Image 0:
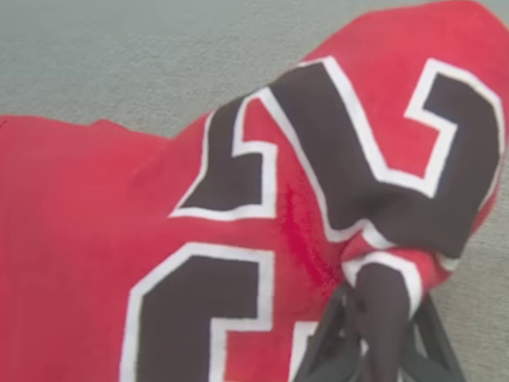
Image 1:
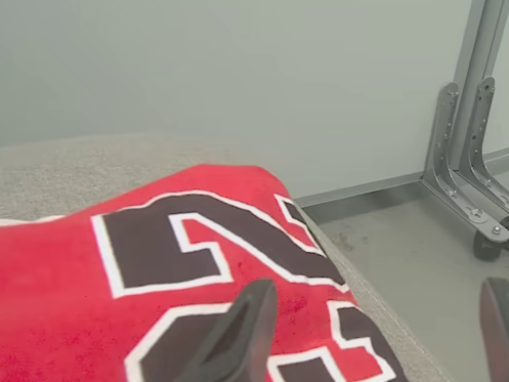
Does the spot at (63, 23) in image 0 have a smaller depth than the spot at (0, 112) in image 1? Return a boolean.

True

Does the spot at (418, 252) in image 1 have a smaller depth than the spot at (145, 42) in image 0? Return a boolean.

False

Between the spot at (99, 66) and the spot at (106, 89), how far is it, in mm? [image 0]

30 mm

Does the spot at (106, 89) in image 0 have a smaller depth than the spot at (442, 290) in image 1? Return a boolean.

True

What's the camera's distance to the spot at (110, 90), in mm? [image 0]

298 mm

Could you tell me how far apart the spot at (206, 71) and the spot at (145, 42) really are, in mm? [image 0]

62 mm

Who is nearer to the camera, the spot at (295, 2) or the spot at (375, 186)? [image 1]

The spot at (295, 2)

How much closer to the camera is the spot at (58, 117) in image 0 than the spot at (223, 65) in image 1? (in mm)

375 mm

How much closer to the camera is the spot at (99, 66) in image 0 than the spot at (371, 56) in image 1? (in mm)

405 mm

